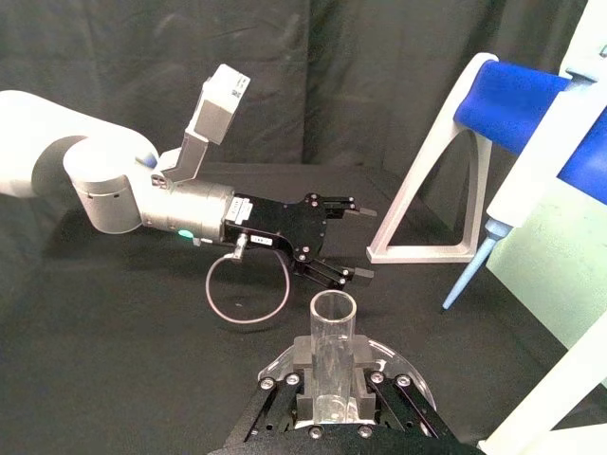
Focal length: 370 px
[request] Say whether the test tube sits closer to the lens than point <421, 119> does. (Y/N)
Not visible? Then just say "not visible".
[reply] Y
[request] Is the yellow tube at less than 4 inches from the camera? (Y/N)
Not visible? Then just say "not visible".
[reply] not visible
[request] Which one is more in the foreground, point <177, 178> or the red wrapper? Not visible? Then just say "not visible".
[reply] not visible
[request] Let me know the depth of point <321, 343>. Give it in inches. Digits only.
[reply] 5.5
